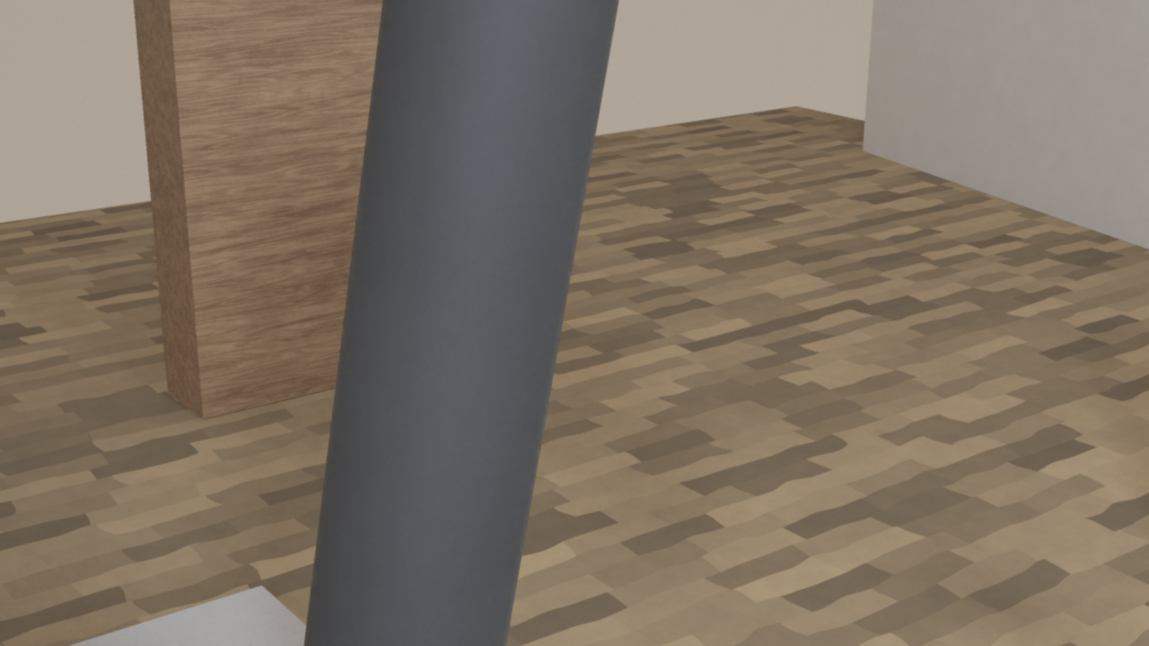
Which one is farther, camera-wise: pixel (453, 585) or pixel (870, 539)? Format: JSON
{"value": "pixel (870, 539)"}
What's the range from the camera to pixel (503, 332)? Use mm. Format: JSON
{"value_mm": 437}
Range to pixel (298, 641)? Use mm. Format: JSON
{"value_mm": 933}
Based on this photo, what's the distance between pixel (503, 332) and pixel (453, 585)? Use mm. Format: JSON
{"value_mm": 85}
